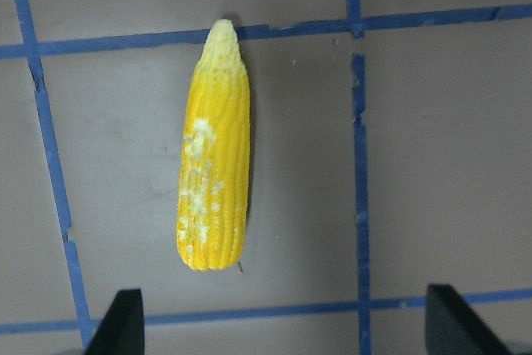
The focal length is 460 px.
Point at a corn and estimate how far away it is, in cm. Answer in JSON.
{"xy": [214, 168], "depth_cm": 31.9}
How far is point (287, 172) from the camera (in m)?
0.37
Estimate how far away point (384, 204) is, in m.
0.38
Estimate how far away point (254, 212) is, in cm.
37.8
